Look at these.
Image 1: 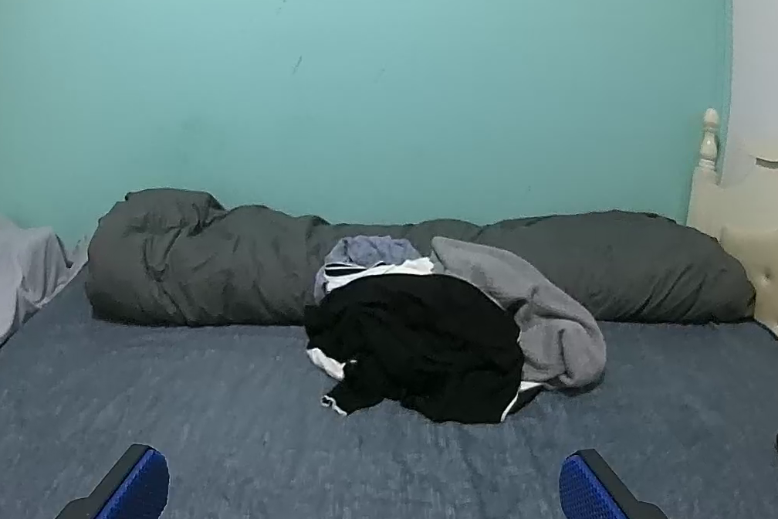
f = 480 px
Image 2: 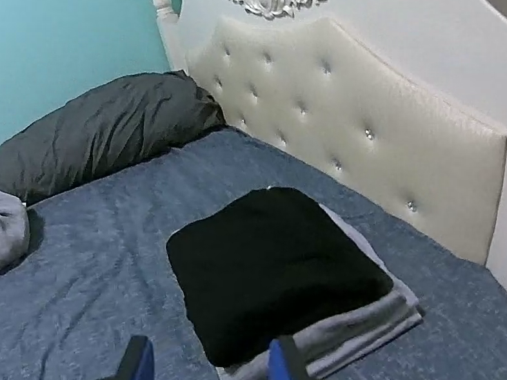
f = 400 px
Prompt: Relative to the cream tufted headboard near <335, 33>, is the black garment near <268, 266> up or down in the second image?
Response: down

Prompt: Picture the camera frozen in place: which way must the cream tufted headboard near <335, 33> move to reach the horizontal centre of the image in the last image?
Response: left

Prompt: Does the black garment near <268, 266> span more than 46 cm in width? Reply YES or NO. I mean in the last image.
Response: NO

